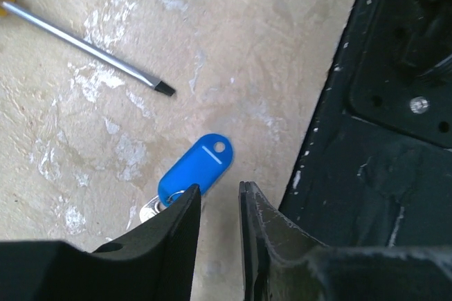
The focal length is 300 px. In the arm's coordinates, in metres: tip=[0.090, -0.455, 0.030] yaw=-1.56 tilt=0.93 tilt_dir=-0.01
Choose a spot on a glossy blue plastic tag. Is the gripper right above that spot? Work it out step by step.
Glossy blue plastic tag: pixel (199, 167)
Going straight down, the gripper lands at: (224, 183)
Offset right in the picture ≈ -0.013 m
Offset up in the picture ≈ 0.008 m
Picture right, in the arm's axes = (cos(yaw), sin(yaw)) = (cos(-1.56), sin(-1.56)) = (0.011, -1.000)
Picture up, in the arm's axes = (-sin(yaw), cos(yaw)) = (1.000, 0.011)
Move = offset right × picture right + offset up × picture up = -0.013 × (0.011, -1.000) + 0.008 × (1.000, 0.011) = (0.008, 0.013) m
Goal = tip + move = (0.090, -0.455) + (0.008, 0.013) = (0.098, -0.442) m
Distance to move = √(0.008² + 0.013²) = 0.015 m
Lined up (within 0.02 m)? 0.015 < 0.02, so yes
